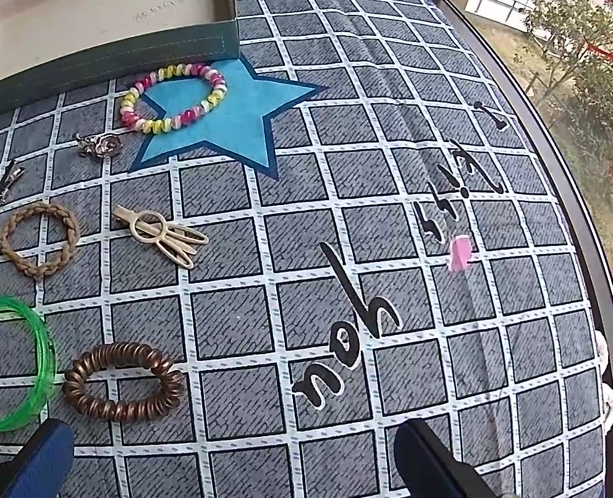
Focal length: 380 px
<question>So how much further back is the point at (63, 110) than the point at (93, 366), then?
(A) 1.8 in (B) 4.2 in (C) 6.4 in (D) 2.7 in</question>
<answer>D</answer>
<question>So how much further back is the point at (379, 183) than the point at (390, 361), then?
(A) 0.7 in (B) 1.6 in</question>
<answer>B</answer>
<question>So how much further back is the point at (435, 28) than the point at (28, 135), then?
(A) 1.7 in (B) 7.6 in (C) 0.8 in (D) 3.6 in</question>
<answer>D</answer>
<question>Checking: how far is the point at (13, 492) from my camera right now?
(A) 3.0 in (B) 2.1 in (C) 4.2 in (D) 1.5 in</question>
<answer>B</answer>
